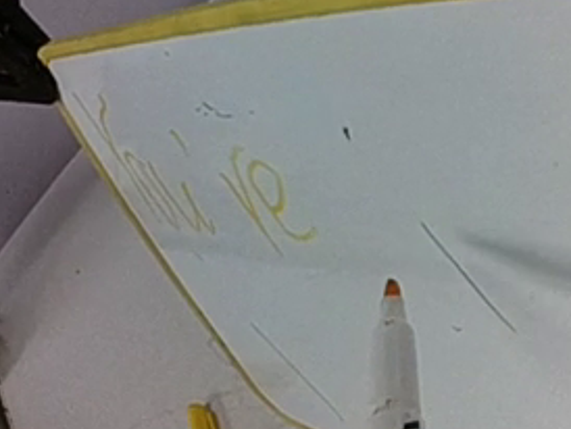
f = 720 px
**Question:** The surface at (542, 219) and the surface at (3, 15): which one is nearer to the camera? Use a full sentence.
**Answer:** The nearer to the camera, of the surface at (542, 219) and the surface at (3, 15), is the surface at (542, 219).

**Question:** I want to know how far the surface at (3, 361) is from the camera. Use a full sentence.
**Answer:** The distance between the lens and the surface at (3, 361) is 59.9 cm.

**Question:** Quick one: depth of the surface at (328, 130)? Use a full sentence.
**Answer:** The camera sees the surface at (328, 130) at a depth of 15.8 cm.

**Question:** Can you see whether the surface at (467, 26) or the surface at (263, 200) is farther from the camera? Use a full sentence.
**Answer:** Of the surface at (467, 26) and the surface at (263, 200), the camera is farther from the surface at (263, 200).

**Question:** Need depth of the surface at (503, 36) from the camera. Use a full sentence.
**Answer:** The surface at (503, 36) is at a depth of 10.9 cm.

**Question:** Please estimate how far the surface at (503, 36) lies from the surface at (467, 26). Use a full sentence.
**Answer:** The distance separating the surface at (503, 36) and the surface at (467, 26) is roughly 0.6 cm.

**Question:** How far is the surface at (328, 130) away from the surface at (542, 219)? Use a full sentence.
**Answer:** The distance of the surface at (328, 130) from the surface at (542, 219) is about 5.2 cm.

